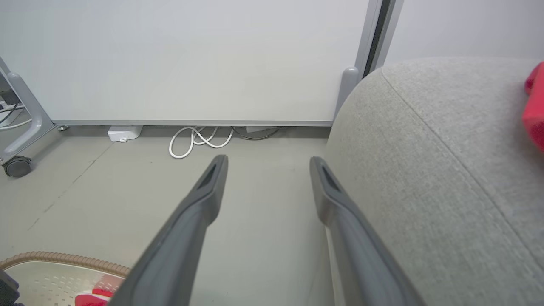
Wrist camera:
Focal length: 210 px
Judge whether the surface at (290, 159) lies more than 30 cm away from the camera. yes
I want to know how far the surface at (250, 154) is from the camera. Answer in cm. roughly 64.4 cm
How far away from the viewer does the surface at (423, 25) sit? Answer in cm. roughly 45.6 cm
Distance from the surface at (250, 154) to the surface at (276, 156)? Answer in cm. roughly 7.8 cm
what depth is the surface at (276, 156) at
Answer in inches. roughly 25.1 in
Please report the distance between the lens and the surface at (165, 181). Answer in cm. roughly 56.2 cm
